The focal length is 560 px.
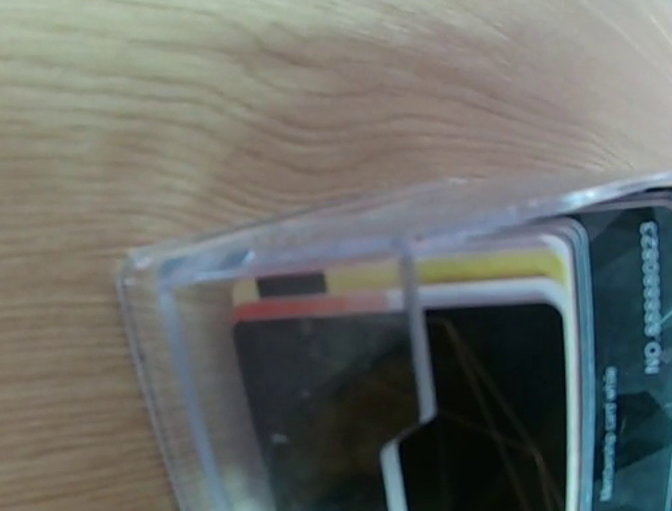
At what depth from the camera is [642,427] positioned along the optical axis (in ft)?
0.296

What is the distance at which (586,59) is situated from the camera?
9.13 inches

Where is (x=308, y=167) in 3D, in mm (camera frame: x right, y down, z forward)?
(-6, -18, 115)

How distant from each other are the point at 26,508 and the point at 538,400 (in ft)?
0.264

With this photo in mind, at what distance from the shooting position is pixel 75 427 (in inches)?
3.13

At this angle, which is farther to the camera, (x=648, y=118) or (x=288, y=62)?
(x=648, y=118)

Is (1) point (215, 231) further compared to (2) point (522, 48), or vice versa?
(2) point (522, 48)

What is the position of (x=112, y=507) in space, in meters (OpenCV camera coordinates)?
(-0.038, 0.042, 0.083)

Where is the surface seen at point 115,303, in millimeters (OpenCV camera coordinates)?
(-36, 7, 86)

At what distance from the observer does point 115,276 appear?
86 millimetres

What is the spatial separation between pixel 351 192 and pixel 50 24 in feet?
0.239

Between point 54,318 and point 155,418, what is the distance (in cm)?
2.5

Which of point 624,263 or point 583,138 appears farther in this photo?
point 583,138

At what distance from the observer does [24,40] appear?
0.074 m

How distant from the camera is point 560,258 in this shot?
0.071 meters

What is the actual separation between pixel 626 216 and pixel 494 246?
0.099 ft

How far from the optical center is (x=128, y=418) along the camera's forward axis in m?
0.086

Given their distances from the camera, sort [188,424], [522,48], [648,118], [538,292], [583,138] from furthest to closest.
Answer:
[648,118]
[583,138]
[522,48]
[188,424]
[538,292]

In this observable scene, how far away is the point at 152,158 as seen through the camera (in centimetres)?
9.1

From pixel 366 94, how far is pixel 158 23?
53 mm

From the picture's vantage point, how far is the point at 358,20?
0.412 feet

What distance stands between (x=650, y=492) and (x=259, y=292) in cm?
8.6

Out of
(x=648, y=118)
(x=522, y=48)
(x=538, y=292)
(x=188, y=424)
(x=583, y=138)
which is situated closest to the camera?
(x=538, y=292)
